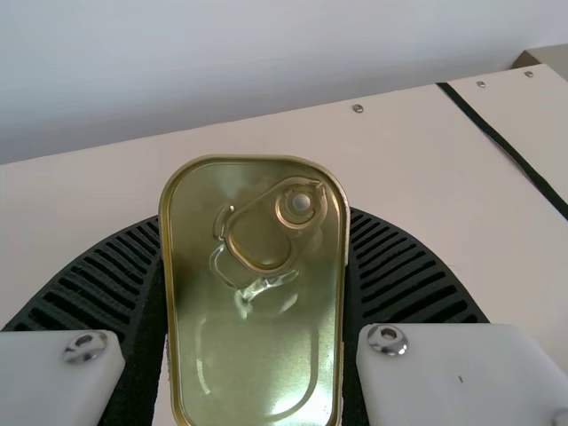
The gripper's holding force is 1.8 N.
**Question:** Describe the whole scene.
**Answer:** A gold-coloured rectangular tin with rounded corners and a pull tab is in the middle of the view, in front of a dark ribbed surface. Two white gripper parts with metal screws show at the bottom corners. Behind them are a pale flat surface with a dark strip on the right and a plain light wall.

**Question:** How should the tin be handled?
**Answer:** Grip it gently by its sides and keep clear of the pull tab so it doesn't open.

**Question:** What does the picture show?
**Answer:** It shows a gold-coloured tin with a pull tab, close to a robot gripper above a pale surface.

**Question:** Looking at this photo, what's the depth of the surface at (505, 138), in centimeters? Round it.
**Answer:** 47 cm.

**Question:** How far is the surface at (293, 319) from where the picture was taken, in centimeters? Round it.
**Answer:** 11 cm.

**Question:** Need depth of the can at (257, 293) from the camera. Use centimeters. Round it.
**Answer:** 10 cm.

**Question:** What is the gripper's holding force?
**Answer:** 1.8 N

